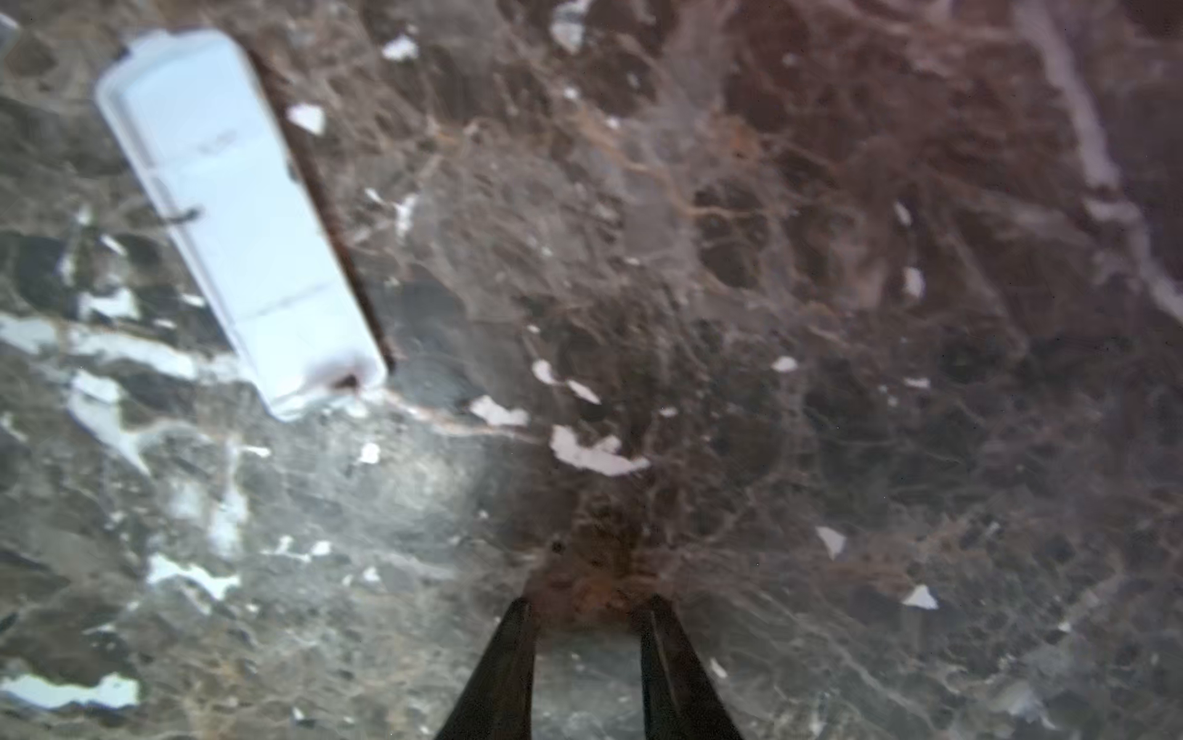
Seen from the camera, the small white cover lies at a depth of 7.1 centimeters.
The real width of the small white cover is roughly 2.6 centimeters.
